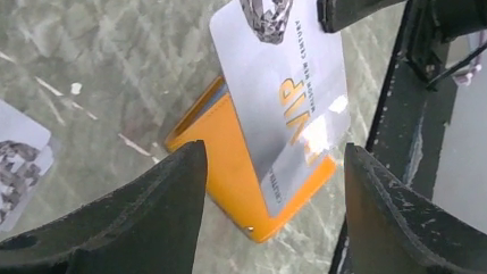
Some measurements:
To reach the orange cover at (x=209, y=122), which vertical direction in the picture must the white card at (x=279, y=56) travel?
down
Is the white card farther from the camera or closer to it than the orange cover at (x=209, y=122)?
closer
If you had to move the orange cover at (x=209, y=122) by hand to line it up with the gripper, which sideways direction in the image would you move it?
right
